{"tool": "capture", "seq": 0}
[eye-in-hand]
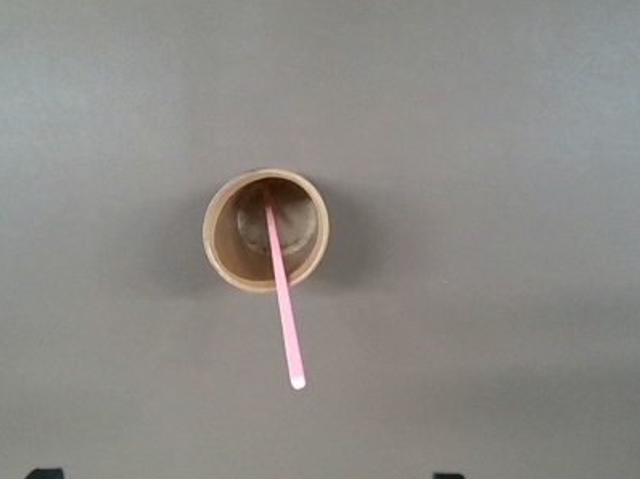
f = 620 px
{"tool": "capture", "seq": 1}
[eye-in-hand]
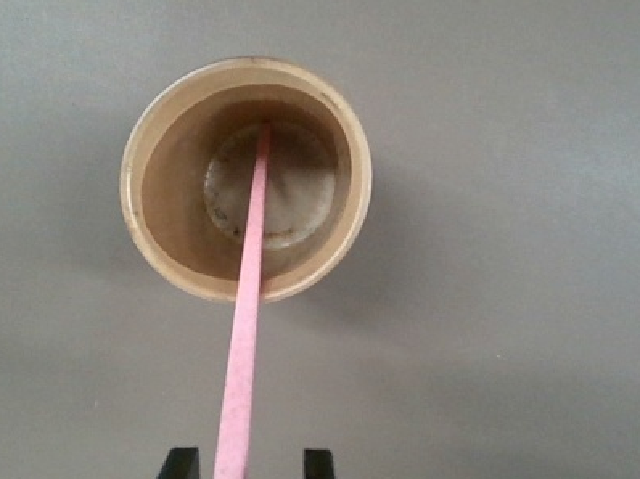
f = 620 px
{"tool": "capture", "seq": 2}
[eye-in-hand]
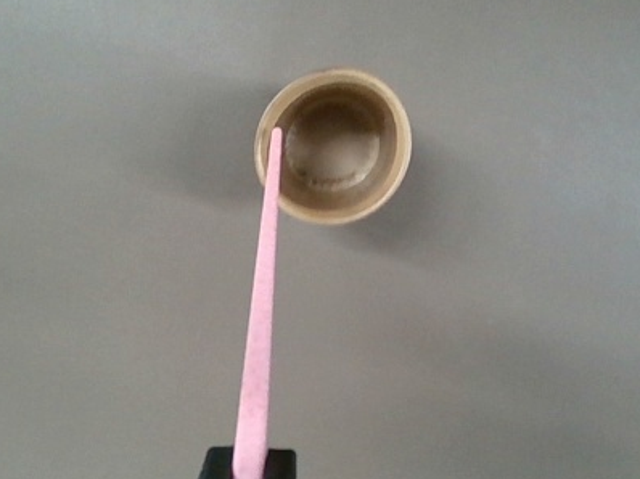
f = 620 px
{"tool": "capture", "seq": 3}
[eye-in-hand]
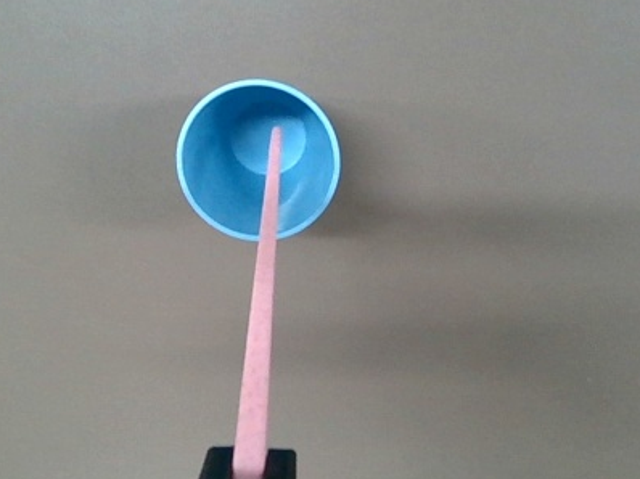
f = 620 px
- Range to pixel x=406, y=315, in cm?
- about 44.2 cm
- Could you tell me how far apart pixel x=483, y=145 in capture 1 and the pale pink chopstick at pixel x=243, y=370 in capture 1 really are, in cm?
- about 21.4 cm
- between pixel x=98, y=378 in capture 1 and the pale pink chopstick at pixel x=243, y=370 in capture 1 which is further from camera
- pixel x=98, y=378 in capture 1
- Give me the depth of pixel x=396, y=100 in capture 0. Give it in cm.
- about 51.6 cm
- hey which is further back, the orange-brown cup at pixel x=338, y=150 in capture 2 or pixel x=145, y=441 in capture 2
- pixel x=145, y=441 in capture 2
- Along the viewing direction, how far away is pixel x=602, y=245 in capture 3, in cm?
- about 43.2 cm
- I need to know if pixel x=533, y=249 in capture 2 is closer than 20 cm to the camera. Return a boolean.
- false
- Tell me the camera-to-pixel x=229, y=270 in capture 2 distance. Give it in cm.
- about 46.6 cm
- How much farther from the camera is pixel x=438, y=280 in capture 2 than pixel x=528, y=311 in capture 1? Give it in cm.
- 13.0 cm
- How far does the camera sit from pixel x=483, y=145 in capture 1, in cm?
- about 32.8 cm
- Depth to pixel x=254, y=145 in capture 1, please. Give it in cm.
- about 31.1 cm
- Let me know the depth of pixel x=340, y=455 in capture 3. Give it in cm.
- about 47.2 cm
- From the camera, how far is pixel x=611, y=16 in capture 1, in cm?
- about 32.4 cm
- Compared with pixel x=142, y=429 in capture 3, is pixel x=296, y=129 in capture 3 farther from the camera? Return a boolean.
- false
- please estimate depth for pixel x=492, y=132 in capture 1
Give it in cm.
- about 32.8 cm
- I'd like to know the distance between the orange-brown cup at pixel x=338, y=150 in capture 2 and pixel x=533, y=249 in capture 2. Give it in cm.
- about 17.0 cm
